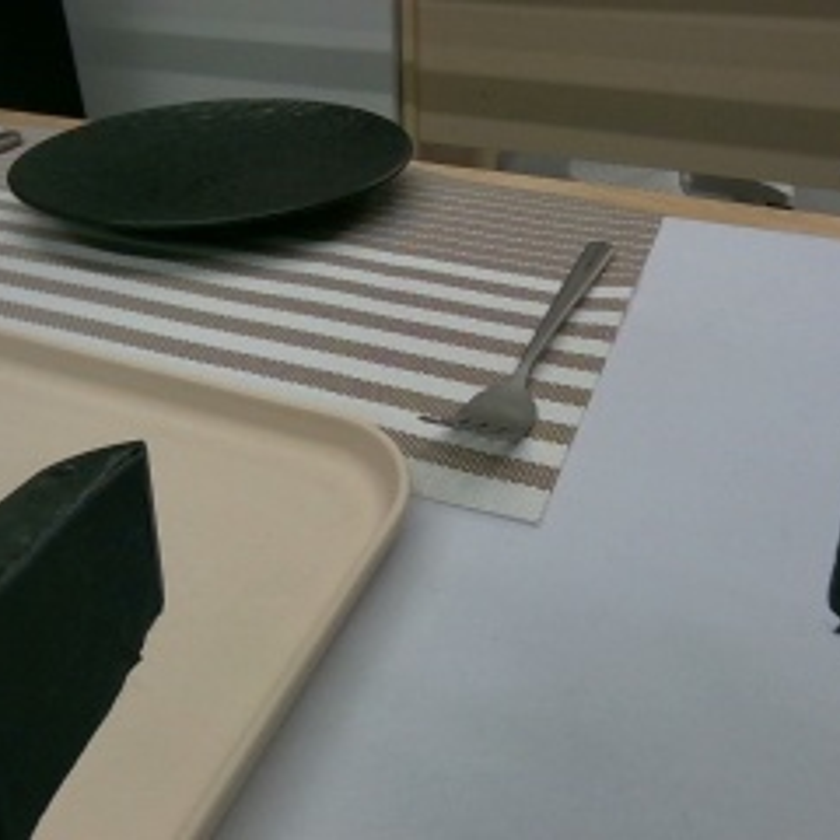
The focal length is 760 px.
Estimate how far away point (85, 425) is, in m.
0.242
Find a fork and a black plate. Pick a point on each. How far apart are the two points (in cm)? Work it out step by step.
Fork: at (498, 411), depth ≈ 25.2 cm
Black plate: at (225, 162), depth ≈ 42.9 cm
Gap across the image ≈ 19.8 cm
Depth gap = 42.9 − 25.2 = 17.7 cm
Distance = √(gap across the image² + depth gap²) = √(19.8² + 17.7²) = 26.6 cm
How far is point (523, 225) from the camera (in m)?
0.383
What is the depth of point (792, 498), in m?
0.221
